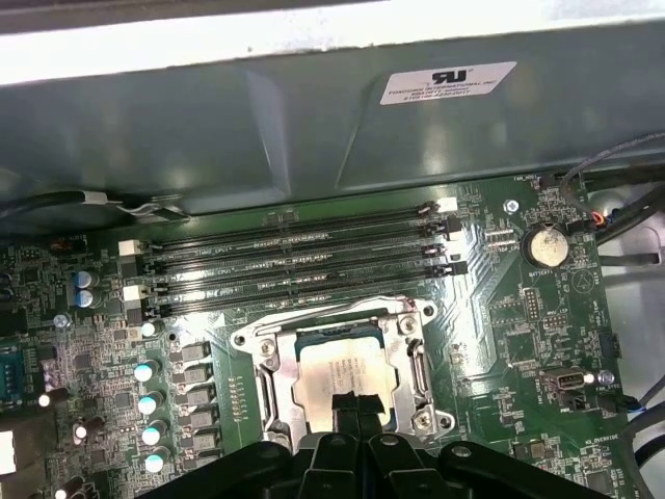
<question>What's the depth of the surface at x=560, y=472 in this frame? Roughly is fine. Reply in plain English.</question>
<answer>The surface at x=560, y=472 has a depth from the camera of 210 millimetres.</answer>
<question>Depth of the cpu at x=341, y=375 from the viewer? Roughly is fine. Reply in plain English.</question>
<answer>Along the camera's viewing axis, the cpu at x=341, y=375 is 197 millimetres out.</answer>
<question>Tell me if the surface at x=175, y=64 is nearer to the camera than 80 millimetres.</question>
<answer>yes</answer>
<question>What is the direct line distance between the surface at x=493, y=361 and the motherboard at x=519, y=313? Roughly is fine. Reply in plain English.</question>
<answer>The straight-line distance between the surface at x=493, y=361 and the motherboard at x=519, y=313 is 28 millimetres.</answer>
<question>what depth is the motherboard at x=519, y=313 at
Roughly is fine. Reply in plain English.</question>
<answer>Along the camera's viewing axis, the motherboard at x=519, y=313 is 213 millimetres out.</answer>
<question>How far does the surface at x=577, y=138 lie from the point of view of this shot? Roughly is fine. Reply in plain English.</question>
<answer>The distance from the camera to the surface at x=577, y=138 is 169 millimetres.</answer>
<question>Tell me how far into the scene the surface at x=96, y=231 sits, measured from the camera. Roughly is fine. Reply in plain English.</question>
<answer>From the lens, the surface at x=96, y=231 is about 202 millimetres away.</answer>
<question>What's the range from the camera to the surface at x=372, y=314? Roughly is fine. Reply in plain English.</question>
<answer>The distance between the lens and the surface at x=372, y=314 is 204 millimetres.</answer>
